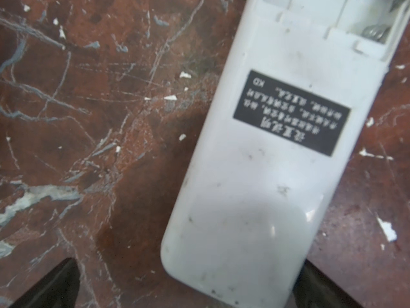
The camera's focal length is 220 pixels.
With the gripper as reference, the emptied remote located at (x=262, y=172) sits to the right.
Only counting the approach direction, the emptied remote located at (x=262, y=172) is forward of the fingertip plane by 0.5 cm.
